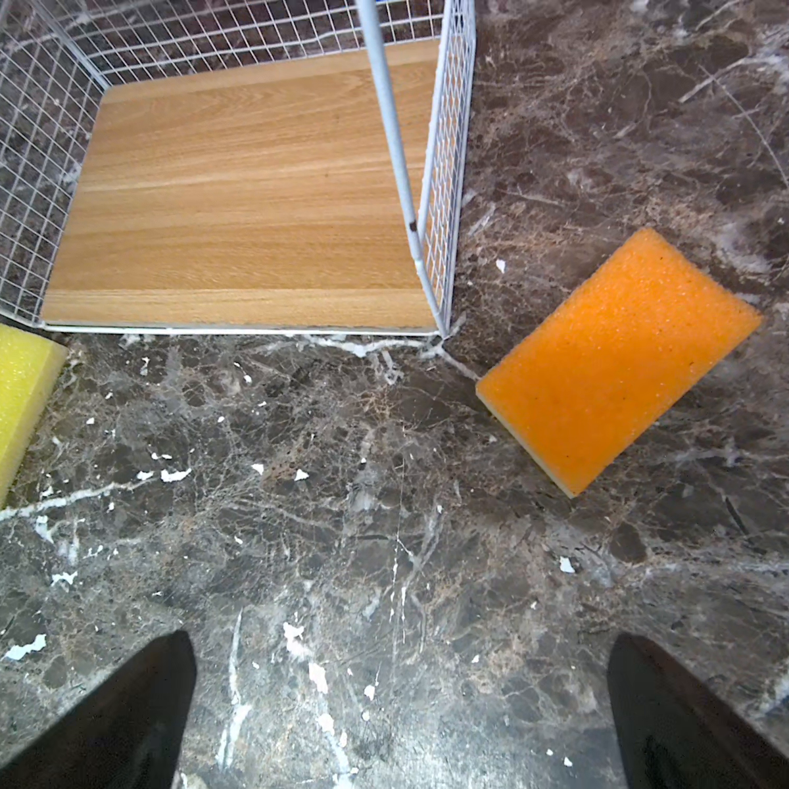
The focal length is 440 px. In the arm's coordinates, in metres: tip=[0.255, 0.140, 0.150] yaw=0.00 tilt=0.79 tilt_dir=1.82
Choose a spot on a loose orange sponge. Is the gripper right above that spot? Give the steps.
Loose orange sponge: at (617, 359)
Where the gripper would land: (459, 595)
Error right in the image ≈ 0.085 m
Error up in the image ≈ 0.103 m
Image right, in the arm's axes = (cos(yaw), sin(yaw)) = (cos(0.00), sin(0.00)) = (1.000, 0.000)
Image up, in the arm's axes = (-sin(yaw), cos(yaw)) = (0.000, 1.000)
Move = error right × image right + error up × image up = 0.085 × (1.000, 0.000) + 0.103 × (0.000, 1.000) = (0.085, 0.103) m
New position = tip + move = (0.255, 0.140) + (0.085, 0.103) = (0.340, 0.243) m
Length of the move = √(0.085² + 0.103²) = 0.134 m
Lined up (within 0.02 m)? 0.134 ≥ 0.02, so no
